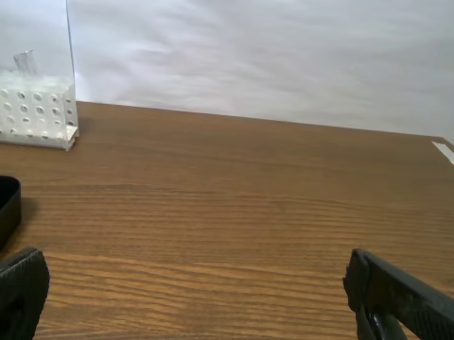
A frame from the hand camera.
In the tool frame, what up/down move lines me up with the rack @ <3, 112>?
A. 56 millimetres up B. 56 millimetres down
B
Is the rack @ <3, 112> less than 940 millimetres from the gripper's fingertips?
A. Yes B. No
A
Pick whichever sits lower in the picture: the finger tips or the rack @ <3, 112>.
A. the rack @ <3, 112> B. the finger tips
B
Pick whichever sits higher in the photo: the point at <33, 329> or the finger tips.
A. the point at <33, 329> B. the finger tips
B
